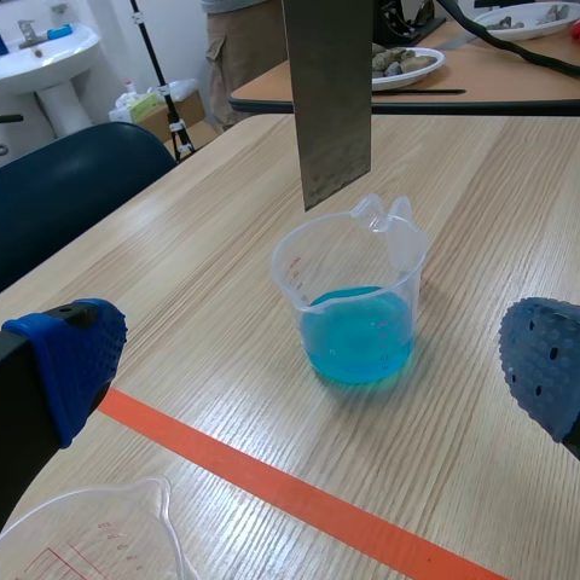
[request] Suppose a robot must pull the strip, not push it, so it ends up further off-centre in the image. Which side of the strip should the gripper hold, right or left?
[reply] right
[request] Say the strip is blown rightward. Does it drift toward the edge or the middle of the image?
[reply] the edge
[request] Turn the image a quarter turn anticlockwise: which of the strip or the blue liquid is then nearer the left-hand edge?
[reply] the blue liquid
